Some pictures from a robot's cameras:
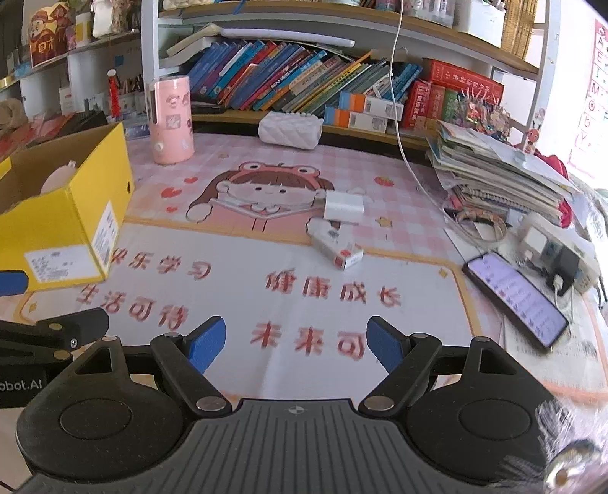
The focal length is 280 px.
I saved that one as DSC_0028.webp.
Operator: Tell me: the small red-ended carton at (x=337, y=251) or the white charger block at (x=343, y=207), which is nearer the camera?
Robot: small red-ended carton
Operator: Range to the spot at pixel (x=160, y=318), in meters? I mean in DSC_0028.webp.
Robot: 0.228
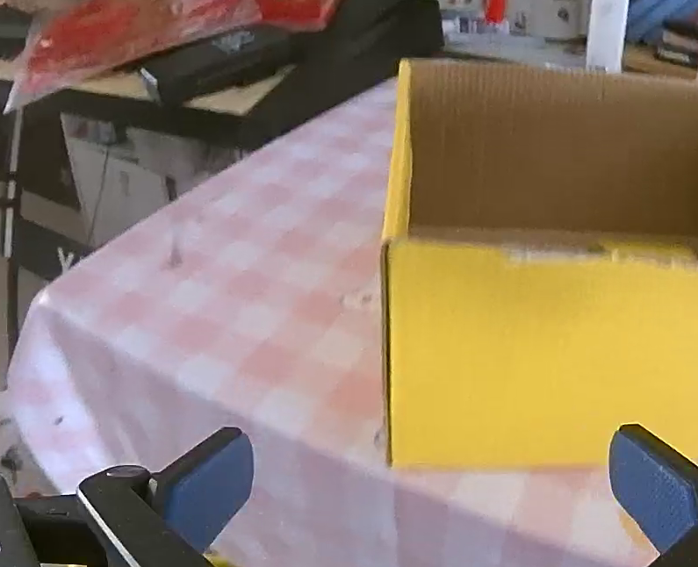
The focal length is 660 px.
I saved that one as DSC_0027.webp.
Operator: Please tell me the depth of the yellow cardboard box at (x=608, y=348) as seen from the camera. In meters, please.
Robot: 0.226
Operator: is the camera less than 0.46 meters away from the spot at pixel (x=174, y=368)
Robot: Yep
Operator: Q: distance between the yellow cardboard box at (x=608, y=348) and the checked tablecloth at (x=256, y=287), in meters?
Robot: 0.226
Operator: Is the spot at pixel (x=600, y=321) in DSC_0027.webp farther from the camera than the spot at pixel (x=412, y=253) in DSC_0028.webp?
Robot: Nope
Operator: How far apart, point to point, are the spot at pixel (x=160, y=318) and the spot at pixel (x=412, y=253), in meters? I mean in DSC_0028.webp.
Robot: 0.289
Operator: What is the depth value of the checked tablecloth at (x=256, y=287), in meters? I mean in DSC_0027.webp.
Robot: 0.394
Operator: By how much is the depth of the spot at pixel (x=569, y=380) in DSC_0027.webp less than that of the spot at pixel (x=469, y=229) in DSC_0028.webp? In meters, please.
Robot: 0.153
